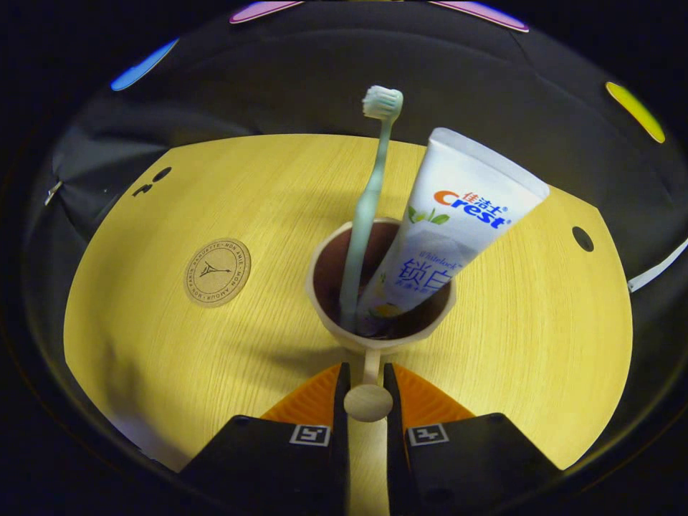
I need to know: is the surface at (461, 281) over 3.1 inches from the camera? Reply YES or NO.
YES.
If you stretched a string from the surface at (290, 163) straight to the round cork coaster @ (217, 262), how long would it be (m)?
Just about 0.181 meters.
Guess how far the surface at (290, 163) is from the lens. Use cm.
About 29.4 centimeters.
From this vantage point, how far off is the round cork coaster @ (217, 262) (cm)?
Close to 21.5 centimeters.
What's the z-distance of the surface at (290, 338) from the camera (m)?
Estimated at 0.178 meters.
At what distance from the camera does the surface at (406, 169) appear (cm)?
27.6 centimeters.
